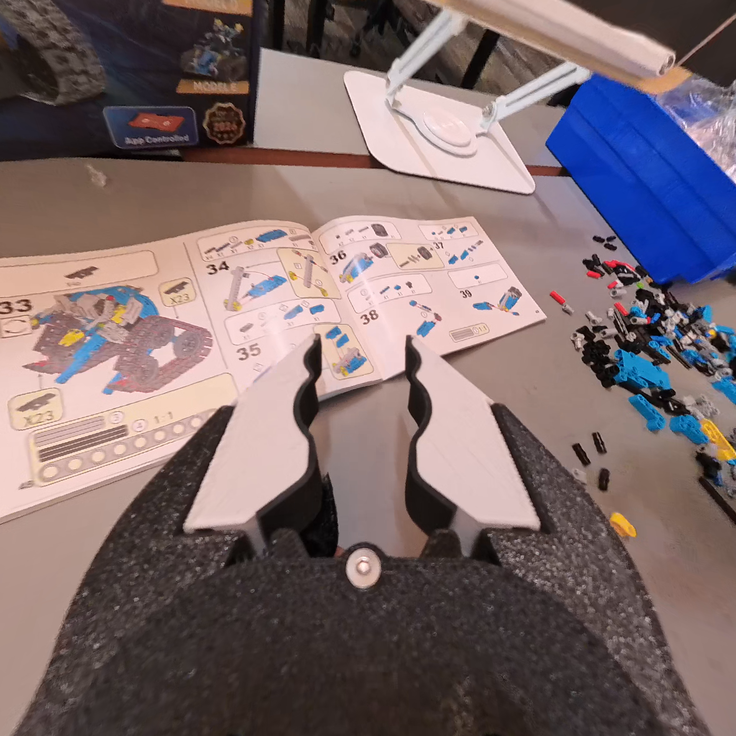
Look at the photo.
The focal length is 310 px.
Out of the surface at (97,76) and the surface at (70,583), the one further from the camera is the surface at (97,76).
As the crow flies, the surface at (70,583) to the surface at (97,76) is 25.4cm.
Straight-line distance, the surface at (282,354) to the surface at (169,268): 8.6cm.
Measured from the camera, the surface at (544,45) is 23.1cm away.
